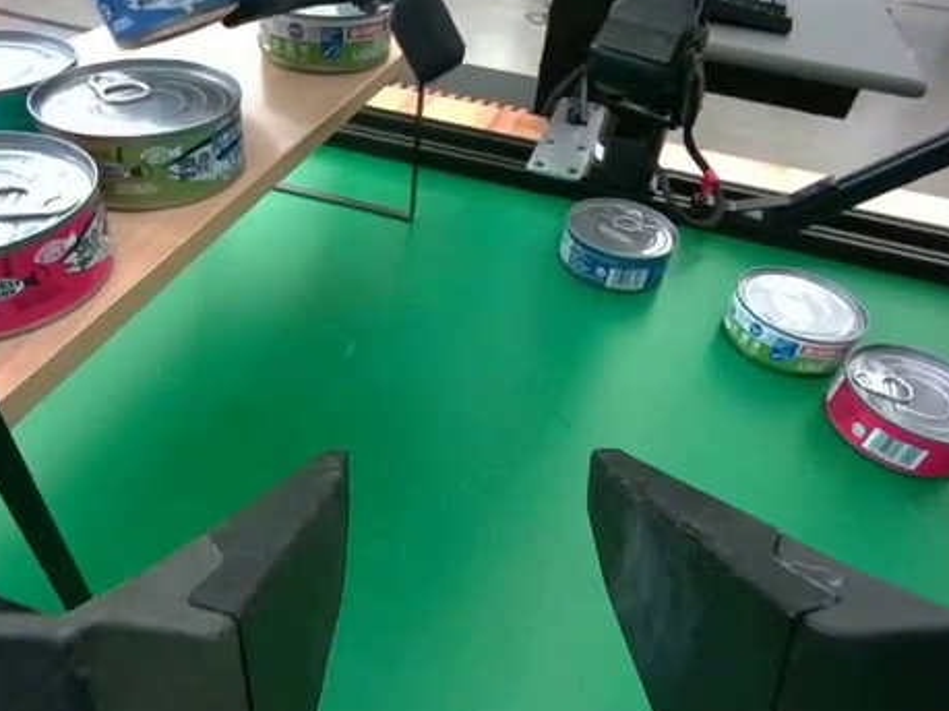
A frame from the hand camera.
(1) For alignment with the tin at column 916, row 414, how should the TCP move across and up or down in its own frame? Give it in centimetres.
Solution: 28.0 centimetres to the right / 10.4 centimetres down
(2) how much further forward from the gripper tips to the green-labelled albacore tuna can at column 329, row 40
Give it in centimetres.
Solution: approx. 33.1 centimetres
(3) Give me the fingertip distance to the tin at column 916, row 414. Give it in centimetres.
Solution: approx. 39.1 centimetres
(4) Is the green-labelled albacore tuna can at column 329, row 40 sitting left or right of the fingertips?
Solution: left
